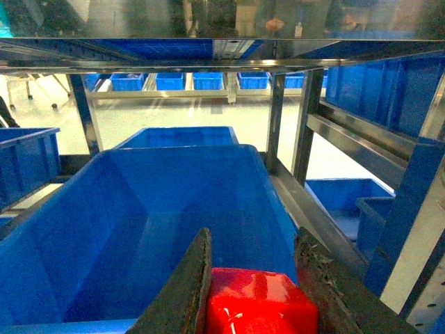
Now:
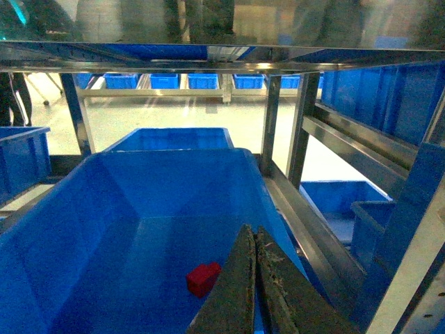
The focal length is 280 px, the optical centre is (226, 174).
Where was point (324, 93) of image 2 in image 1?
[328, 91]
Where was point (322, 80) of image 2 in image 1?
[327, 79]
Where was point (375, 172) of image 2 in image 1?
[378, 166]
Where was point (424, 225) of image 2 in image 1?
[423, 213]
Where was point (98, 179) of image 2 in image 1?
[107, 175]
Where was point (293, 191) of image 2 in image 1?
[298, 189]
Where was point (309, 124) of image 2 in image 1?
[313, 122]
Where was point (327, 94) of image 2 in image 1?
[331, 92]
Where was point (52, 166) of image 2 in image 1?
[62, 166]
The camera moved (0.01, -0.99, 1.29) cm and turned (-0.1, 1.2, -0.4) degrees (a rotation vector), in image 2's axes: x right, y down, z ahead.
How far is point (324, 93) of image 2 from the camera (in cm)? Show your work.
In image 1: (328, 91)
Lens distortion: small
Without the rotation = (328, 91) rotated by (0.1, -1.2, 0.4) degrees = (322, 92)
Shift in x = 322 - 324 = -2 px, too small to triangulate
Depth: about 99.4 cm
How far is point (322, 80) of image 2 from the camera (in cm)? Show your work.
In image 1: (327, 79)
Lens distortion: small
Without the rotation = (327, 79) rotated by (0.1, -1.2, 0.4) degrees = (321, 80)
Shift in x = 321 - 322 = -1 px, too small to triangulate
Depth: about 98.0 cm
